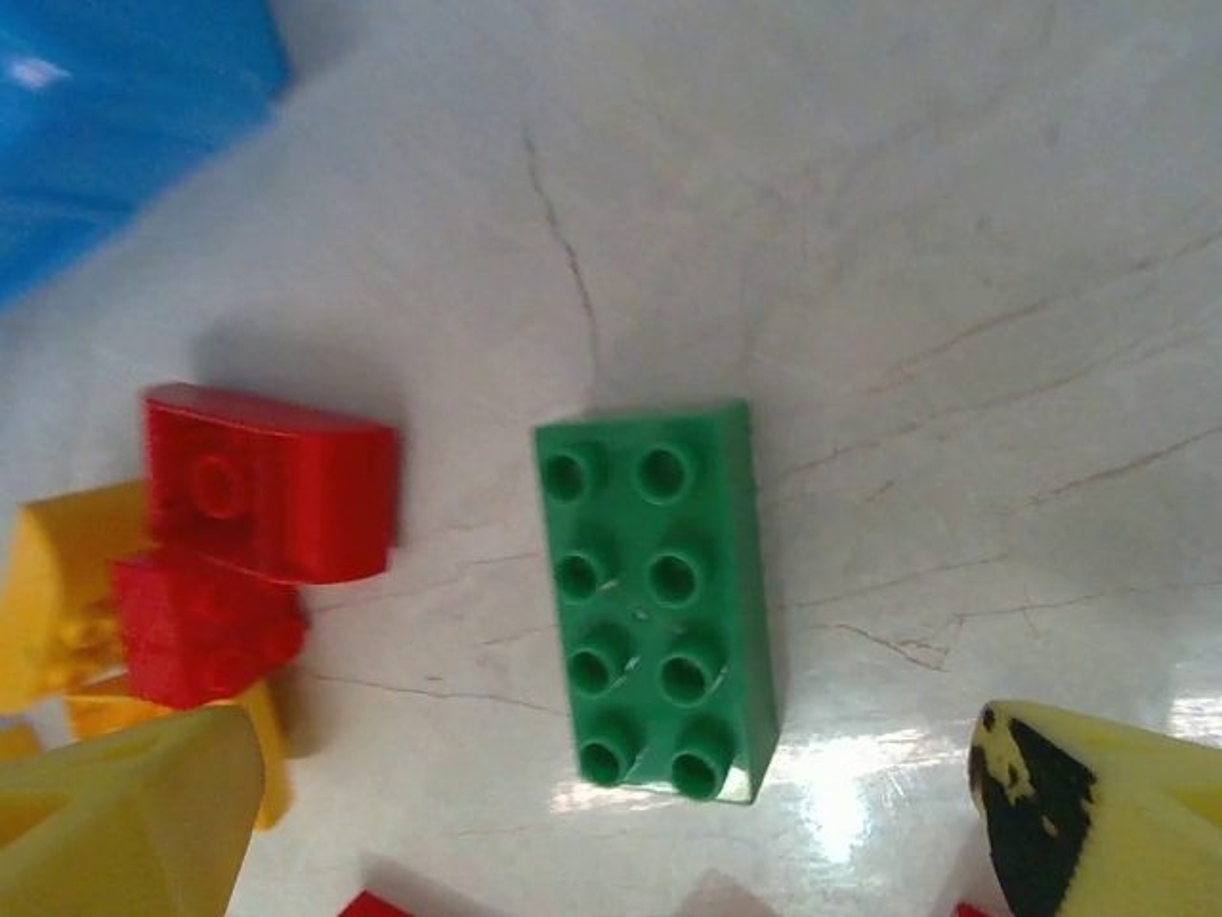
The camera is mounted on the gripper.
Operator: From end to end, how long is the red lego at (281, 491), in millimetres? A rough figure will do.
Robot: 54 mm.
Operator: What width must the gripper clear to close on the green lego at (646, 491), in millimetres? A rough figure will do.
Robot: Close to 34 mm.
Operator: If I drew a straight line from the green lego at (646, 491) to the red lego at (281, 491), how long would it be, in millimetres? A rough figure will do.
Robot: 79 mm
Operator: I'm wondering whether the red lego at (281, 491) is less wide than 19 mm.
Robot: Nope.
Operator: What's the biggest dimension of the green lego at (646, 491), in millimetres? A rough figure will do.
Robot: Around 61 mm long.
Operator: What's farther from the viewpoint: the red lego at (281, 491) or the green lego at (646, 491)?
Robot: It's the red lego.
